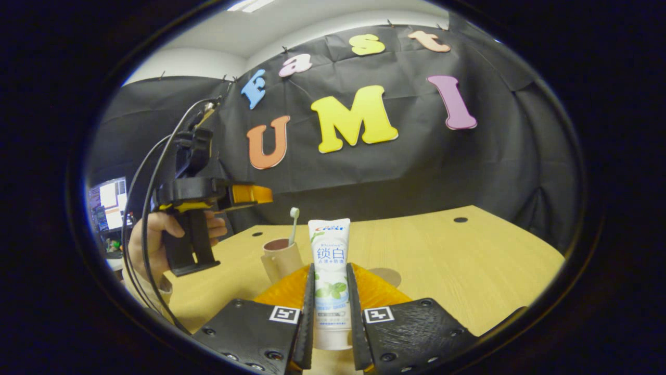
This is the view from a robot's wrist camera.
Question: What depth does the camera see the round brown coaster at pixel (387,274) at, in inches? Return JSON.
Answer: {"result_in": 11.7}

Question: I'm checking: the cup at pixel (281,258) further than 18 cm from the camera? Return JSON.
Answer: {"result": true}

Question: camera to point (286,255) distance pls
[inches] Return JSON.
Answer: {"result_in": 12.1}

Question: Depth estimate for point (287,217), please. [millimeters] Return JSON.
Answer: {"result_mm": 819}

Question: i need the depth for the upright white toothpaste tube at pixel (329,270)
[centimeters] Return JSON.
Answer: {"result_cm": 12.0}

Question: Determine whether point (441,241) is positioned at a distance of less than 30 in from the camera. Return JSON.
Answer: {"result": true}

